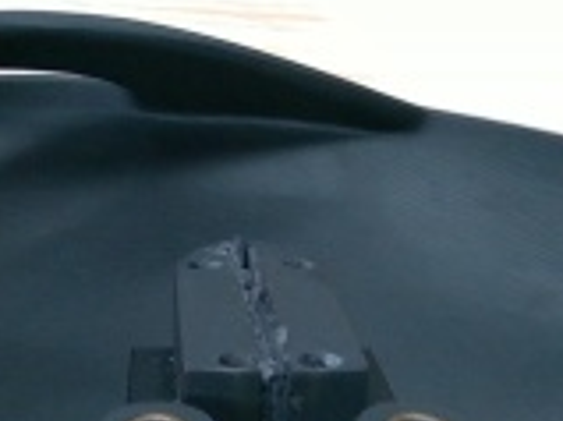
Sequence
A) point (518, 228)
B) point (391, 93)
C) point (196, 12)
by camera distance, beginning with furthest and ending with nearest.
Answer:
point (196, 12), point (391, 93), point (518, 228)

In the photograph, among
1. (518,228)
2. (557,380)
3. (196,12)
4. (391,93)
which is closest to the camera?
(557,380)

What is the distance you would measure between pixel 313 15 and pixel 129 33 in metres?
0.065

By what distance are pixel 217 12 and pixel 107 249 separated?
8.4 cm

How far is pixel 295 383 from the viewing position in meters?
0.079

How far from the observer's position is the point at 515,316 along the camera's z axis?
0.475 ft

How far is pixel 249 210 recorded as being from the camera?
169 millimetres

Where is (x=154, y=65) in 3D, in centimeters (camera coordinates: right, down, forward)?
(-2.8, -3.1, 16.8)

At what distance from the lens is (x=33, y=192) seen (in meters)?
0.171

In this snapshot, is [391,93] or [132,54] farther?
[391,93]

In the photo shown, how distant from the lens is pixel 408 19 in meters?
0.209

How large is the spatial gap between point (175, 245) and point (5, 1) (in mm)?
113

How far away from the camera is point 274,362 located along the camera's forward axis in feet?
0.266

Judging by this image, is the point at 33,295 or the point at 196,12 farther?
the point at 196,12

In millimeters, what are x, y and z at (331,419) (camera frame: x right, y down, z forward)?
(5, 22, 80)

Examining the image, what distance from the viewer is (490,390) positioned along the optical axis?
0.437 ft

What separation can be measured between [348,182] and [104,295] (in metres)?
0.058

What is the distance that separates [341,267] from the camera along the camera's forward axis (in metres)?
0.160

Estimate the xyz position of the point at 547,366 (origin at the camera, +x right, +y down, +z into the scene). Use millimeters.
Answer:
(44, 27, 136)

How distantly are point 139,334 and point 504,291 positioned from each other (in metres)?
0.071

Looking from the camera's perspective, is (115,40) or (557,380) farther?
(115,40)

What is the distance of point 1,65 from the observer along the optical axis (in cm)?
15.8

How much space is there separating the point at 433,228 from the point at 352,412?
0.088 metres
